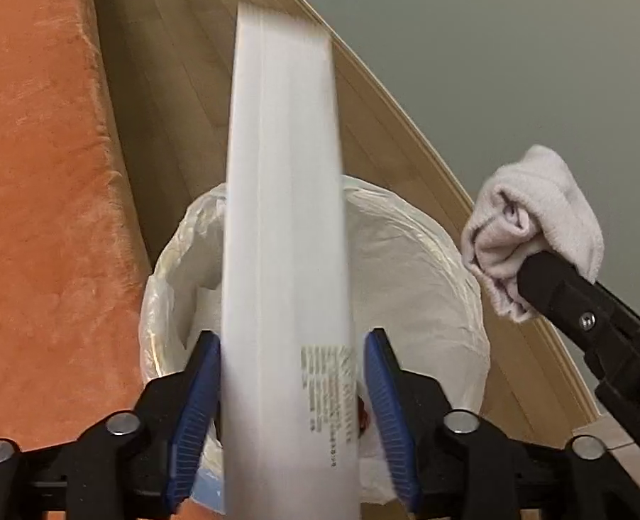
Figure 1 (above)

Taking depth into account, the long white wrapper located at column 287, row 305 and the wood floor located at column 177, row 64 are 124 centimeters apart.
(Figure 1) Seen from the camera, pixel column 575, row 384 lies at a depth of 86 centimeters.
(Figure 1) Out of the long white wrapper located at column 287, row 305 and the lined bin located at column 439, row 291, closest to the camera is the long white wrapper.
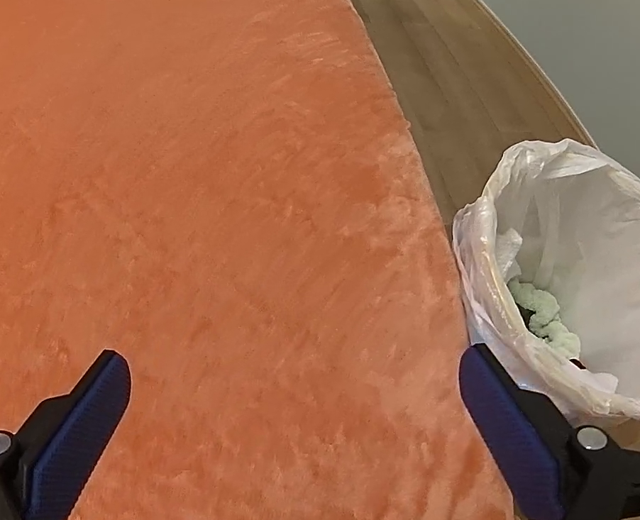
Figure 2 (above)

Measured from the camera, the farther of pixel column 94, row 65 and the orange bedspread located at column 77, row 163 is pixel column 94, row 65.
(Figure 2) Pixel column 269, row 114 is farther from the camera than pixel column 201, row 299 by 10 centimeters.
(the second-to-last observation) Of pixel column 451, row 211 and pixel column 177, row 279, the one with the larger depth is pixel column 451, row 211.
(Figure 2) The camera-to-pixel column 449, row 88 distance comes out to 122 centimeters.
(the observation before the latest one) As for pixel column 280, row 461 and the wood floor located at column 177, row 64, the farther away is the wood floor located at column 177, row 64.
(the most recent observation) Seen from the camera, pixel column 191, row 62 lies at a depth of 43 centimeters.
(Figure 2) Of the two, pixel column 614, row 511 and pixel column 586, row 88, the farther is pixel column 586, row 88.
